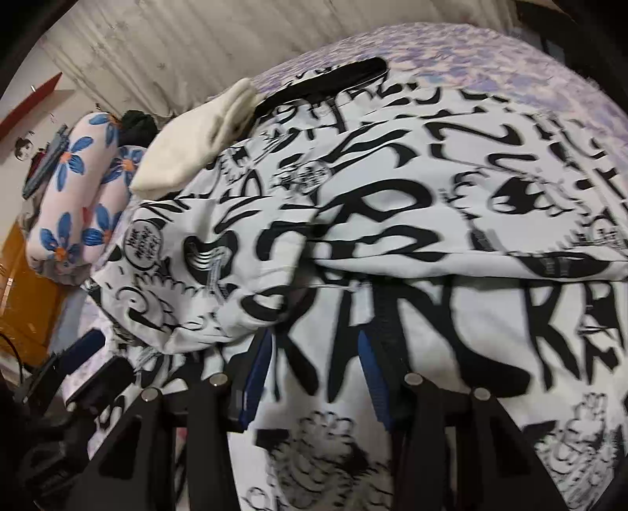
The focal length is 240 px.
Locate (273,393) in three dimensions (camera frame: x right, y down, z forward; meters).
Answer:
(-0.027, 0.078, 0.138)

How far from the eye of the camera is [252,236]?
184 mm

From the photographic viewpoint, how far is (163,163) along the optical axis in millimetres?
383

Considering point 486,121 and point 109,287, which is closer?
point 109,287

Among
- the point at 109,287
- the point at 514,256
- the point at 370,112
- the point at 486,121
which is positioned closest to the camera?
the point at 514,256

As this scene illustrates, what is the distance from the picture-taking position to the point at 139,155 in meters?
0.731

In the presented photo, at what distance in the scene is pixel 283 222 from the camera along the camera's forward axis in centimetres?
17.7

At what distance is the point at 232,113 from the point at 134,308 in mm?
375

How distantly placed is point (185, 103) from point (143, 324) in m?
1.460

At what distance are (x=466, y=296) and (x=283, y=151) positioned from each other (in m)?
0.267

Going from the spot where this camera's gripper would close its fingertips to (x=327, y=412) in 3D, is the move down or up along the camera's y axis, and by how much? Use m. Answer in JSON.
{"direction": "down", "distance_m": 0.043}

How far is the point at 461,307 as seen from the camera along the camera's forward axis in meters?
0.118

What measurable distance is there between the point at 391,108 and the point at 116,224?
0.874 m

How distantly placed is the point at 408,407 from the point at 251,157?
35.2 cm

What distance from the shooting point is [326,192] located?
206 millimetres

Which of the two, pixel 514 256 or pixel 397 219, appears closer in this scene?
pixel 514 256

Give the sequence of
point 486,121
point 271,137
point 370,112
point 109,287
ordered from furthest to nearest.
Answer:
point 271,137
point 370,112
point 486,121
point 109,287

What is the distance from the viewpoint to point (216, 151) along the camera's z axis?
0.328 m

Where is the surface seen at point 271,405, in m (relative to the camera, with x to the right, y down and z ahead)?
(-0.028, 0.085, 0.134)

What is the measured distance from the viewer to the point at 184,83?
0.888 metres

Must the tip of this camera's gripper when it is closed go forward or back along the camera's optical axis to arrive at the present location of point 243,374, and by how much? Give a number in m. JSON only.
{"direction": "back", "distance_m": 0.049}

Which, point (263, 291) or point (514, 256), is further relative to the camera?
point (263, 291)

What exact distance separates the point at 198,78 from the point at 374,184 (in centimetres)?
141.8

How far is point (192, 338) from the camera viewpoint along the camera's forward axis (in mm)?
168

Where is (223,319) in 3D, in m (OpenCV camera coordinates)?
(-0.067, 0.036, 0.165)

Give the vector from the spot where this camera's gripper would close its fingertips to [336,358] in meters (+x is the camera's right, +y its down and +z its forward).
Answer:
(0.012, 0.017, 0.009)

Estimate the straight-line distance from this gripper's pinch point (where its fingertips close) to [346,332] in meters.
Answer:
0.027
